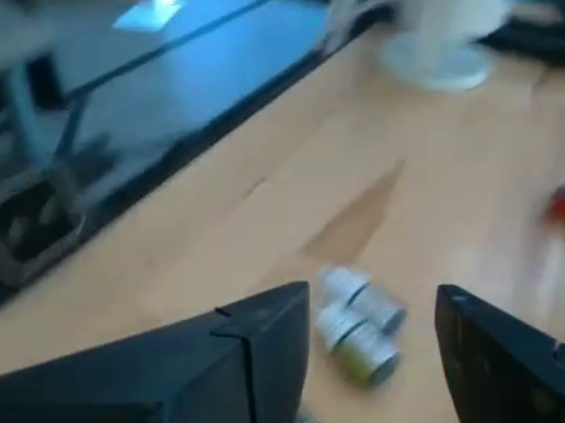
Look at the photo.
1. If the aim is to nudge the loose bottles at (360, 321) so it ends up further from the white round cup at (450, 18), should the gripper contact the loose bottles at (360, 321) on its left or right side from the camera's perspective?
right
2. If the loose bottles at (360, 321) tows the white round cup at (450, 18) behind it, which way is the pair heading in the image, left or right?
left
3. Towing the white round cup at (450, 18) and the loose bottles at (360, 321) away from the lens together, is the white round cup at (450, 18) the trailing one?
no
